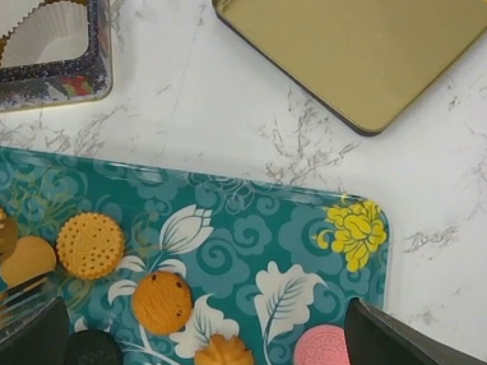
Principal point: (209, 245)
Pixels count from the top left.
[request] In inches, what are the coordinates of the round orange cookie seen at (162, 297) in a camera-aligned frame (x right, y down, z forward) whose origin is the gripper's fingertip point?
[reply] (-1.2, 0.6, 7.6)
